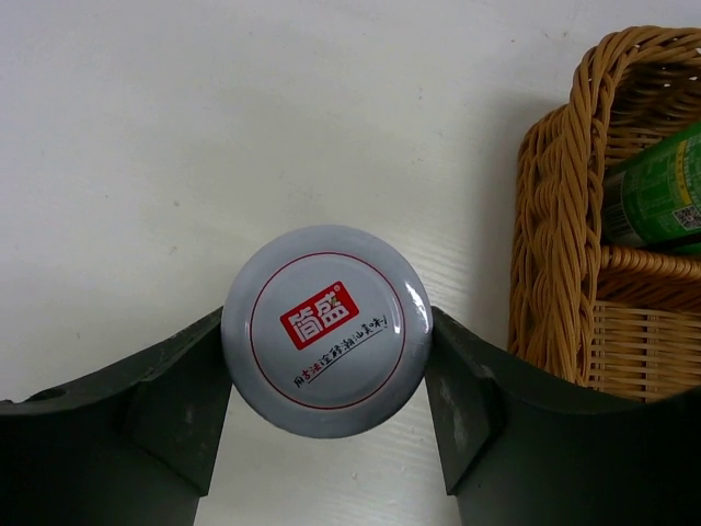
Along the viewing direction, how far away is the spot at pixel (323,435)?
It's 12cm away.
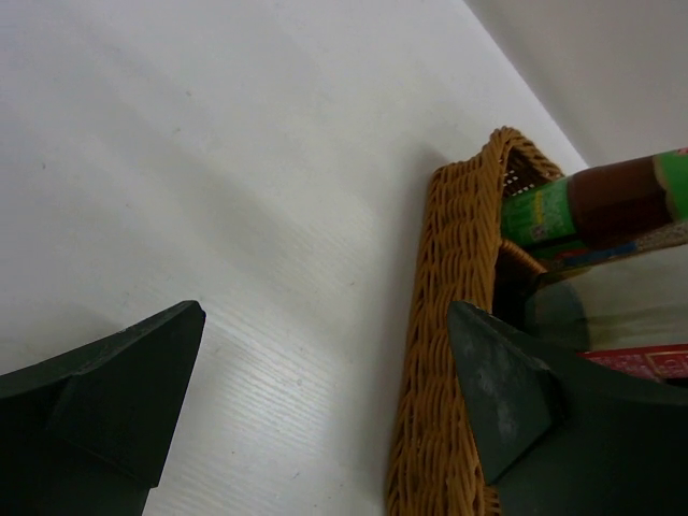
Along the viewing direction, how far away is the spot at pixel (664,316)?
It's 20cm away.
